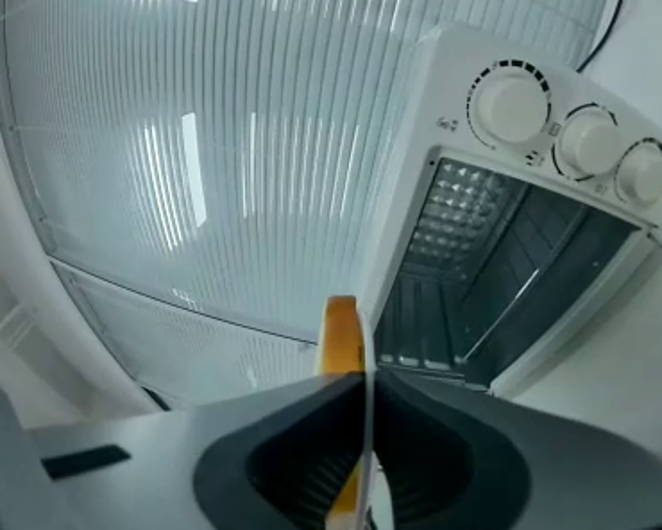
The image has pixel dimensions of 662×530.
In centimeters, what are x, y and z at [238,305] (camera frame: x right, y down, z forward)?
(-27.7, 12.2, 80.7)

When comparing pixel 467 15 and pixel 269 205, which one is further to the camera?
pixel 269 205

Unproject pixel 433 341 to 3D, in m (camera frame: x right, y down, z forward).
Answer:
(0.173, 0.133, 0.437)

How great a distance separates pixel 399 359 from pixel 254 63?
0.540 meters

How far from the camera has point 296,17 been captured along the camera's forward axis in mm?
323

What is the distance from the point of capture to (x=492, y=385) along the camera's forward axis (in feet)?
1.206

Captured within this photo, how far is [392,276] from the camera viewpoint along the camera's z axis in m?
0.237

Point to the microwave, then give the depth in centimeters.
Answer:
[525,249], 34.2 centimeters

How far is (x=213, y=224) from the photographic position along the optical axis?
0.625m

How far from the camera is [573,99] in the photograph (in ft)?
0.354

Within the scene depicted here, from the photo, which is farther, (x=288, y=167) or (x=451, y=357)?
(x=288, y=167)

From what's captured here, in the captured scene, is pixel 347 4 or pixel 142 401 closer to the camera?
pixel 347 4

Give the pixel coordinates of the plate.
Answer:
[342,330]

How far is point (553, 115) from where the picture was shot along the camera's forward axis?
0.387ft

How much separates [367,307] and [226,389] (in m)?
1.339

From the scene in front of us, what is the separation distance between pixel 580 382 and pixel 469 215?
313mm

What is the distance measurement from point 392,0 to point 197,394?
191.1 centimetres

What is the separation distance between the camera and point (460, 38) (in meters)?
0.107

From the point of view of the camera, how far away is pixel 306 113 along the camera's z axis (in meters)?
0.423
